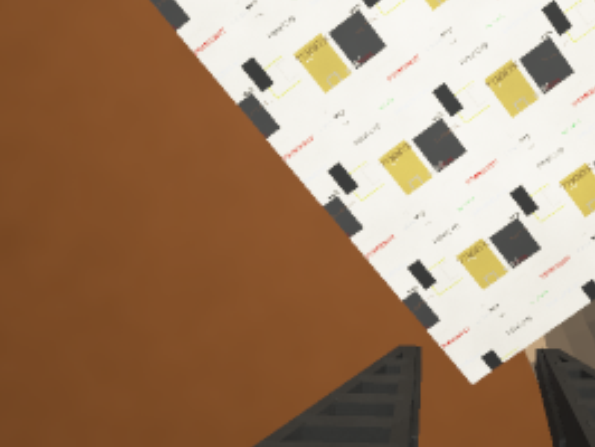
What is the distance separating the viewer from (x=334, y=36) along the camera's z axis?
1.214ft

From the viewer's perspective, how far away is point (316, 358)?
43.6 centimetres

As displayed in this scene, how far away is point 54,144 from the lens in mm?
413

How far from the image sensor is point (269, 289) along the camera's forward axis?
16.73 inches

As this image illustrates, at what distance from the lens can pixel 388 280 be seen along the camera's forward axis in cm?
41.3

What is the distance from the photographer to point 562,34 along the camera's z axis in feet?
1.151

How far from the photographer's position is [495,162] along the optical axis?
0.380 m

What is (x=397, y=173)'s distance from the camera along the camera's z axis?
390mm

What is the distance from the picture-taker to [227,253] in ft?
1.381
